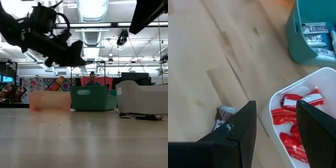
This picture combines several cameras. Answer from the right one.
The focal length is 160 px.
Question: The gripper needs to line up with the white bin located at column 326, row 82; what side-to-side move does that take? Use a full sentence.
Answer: Centering the tool tip on the white bin located at column 326, row 82 calls for a sideways translation of 3.9 inches to the right.

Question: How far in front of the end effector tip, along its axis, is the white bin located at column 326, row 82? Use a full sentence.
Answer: Ignoring sideways offset, the white bin located at column 326, row 82 is ahead of the fingertips along the gripper's pointing direction by 6.9 inches.

